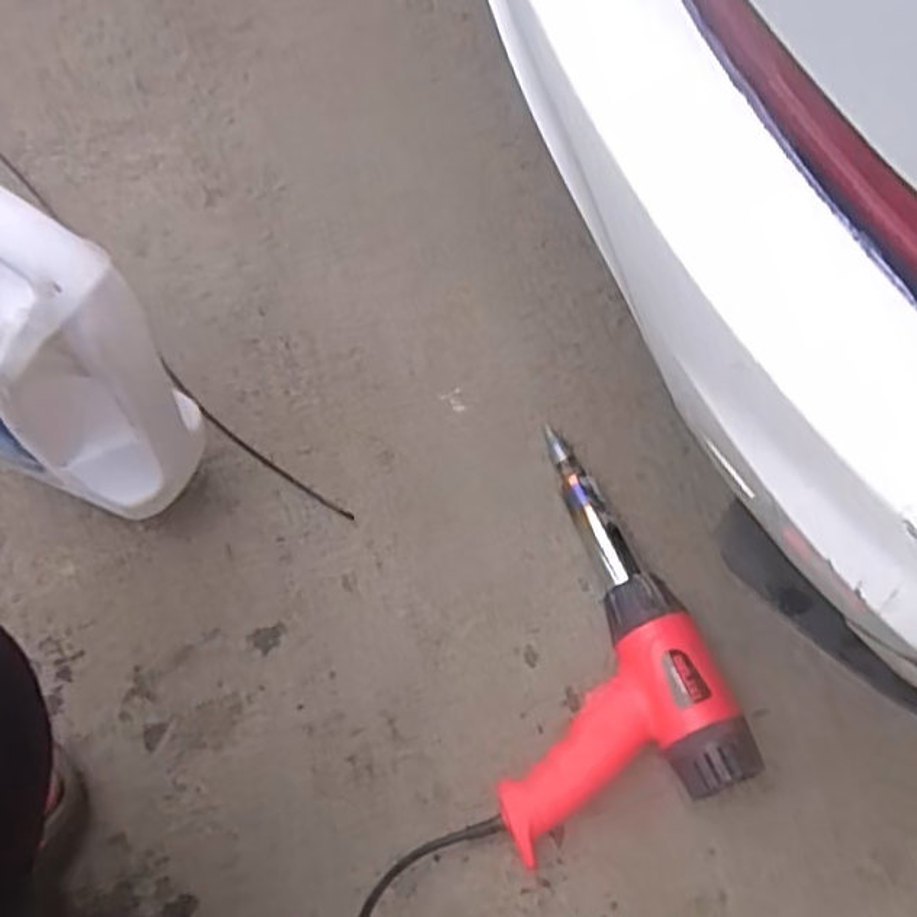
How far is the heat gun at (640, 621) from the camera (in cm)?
69.2
